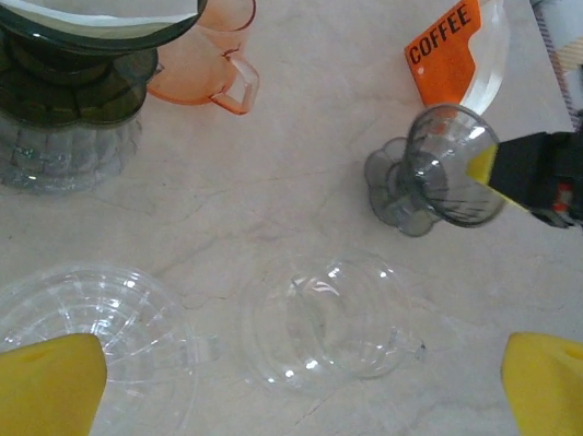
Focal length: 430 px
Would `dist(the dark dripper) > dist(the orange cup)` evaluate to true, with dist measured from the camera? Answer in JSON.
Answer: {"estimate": "no"}
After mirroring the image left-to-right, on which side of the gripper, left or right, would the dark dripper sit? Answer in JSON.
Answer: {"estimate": "right"}
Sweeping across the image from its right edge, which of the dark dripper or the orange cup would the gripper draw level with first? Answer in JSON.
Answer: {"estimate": "the orange cup"}
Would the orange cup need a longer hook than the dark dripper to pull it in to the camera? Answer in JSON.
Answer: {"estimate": "yes"}
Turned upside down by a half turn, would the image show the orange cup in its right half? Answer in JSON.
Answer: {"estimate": "yes"}
